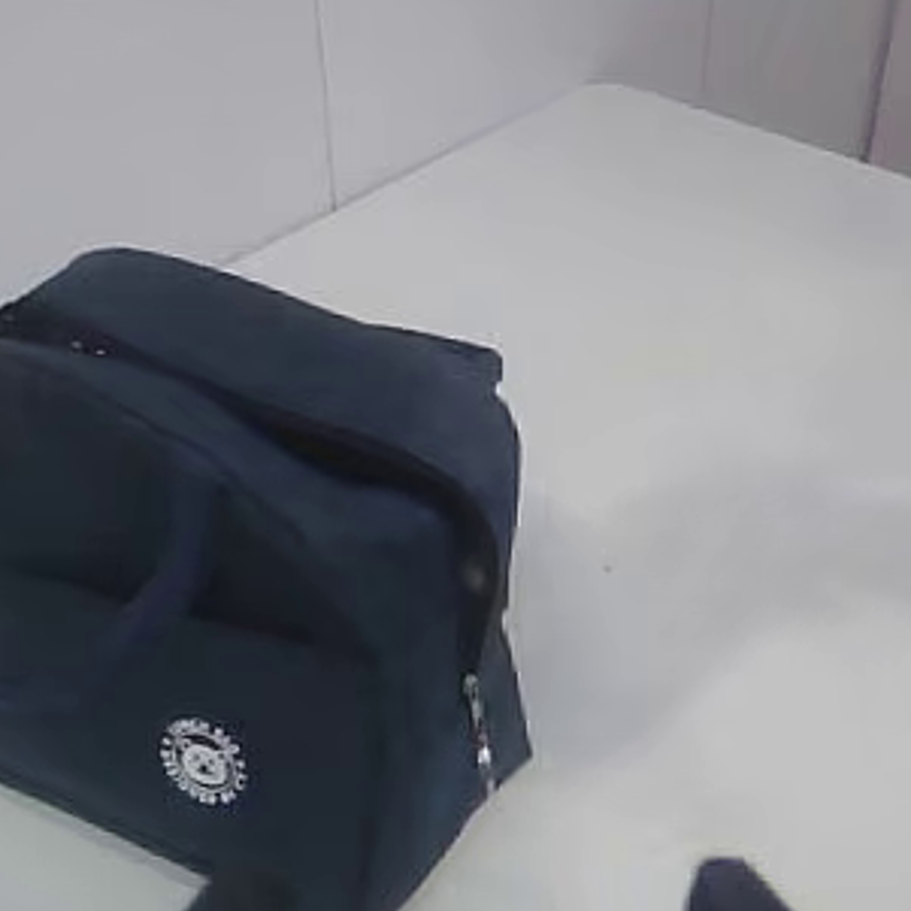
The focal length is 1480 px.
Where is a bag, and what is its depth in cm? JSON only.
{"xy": [201, 509], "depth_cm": 43.9}
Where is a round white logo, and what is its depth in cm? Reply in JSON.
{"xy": [201, 758], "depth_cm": 49.6}
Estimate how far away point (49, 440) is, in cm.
45.5
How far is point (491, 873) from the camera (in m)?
0.56
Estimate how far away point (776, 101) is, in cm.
129.6
